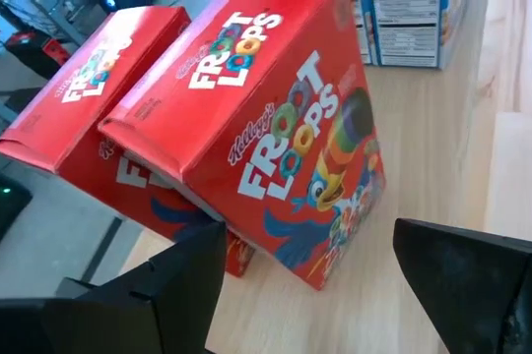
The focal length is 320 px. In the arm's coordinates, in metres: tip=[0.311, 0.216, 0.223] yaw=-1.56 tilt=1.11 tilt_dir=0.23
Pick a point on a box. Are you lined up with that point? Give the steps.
Box: pixel (244, 116)
Where the gripper would land if it went straight down: (309, 235)
Error right in the image ≈ 0.001 m
Error up in the image ≈ 0.006 m
Image right, in the arm's axes = (cos(yaw), sin(yaw)) = (cos(-1.56), sin(-1.56)) = (0.011, -1.000)
Image up, in the arm's axes = (-sin(yaw), cos(yaw)) = (1.000, 0.011)
Move = error right × image right + error up × image up = 0.001 × (0.011, -1.000) + 0.006 × (1.000, 0.011) = (0.006, -0.001) m
Goal = tip + move = (0.311, 0.216) + (0.006, -0.001) = (0.317, 0.215) m
Length of the move = √(0.006² + (-0.001)²) = 0.006 m
Lined up (within 0.02 m)? 0.006 < 0.02, so yes
